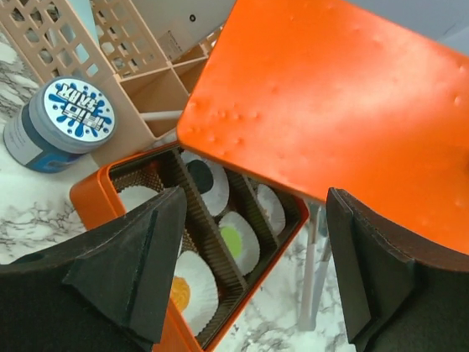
The maximum extent of the round blue-and-white tin is roughly 91 mm.
As the crow flies, the orange box at (95,198) to the round blue-and-white tin at (67,120) is 74 mm.
The distance from the camera to the round blue-and-white tin is 260 mm.
Measured from the camera, the orange box at (95,198) is 291 mm away.
